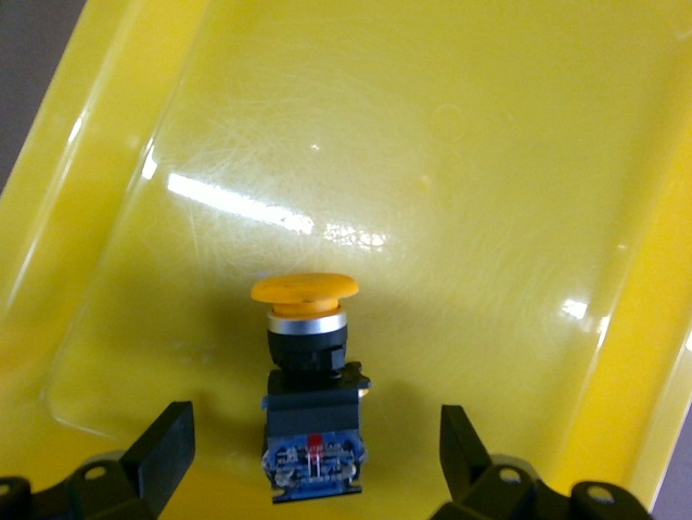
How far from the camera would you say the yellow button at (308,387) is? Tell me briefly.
14.8 cm.
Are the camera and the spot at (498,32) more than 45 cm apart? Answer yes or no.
No.
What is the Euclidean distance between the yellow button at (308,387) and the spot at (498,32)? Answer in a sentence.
My estimate is 17.1 cm.
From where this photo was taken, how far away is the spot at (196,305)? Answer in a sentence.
The camera is 16.6 cm from the spot at (196,305).
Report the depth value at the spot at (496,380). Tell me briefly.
18.7 cm, roughly.
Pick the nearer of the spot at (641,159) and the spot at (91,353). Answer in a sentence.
Pretty sure it's the spot at (91,353).
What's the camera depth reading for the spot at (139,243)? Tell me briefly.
Close to 16.2 cm.
